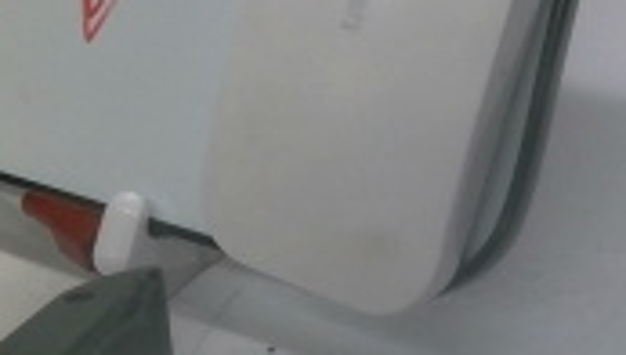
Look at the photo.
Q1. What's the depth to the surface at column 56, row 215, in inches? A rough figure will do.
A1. Maybe 10in.

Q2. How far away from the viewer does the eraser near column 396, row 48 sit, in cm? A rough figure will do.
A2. Somewhere near 16cm.

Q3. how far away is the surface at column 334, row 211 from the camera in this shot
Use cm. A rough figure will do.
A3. Maybe 16cm.

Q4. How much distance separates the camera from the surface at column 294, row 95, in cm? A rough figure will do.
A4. Estimated at 17cm.

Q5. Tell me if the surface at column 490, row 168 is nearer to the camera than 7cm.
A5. no

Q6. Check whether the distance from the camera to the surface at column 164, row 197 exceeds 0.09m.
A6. yes

